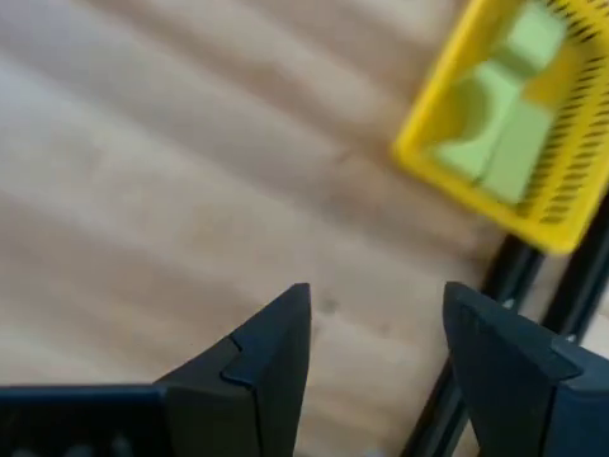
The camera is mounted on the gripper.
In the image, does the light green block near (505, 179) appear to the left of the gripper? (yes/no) no
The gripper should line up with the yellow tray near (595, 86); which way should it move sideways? right
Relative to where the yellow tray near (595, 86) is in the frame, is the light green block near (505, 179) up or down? down
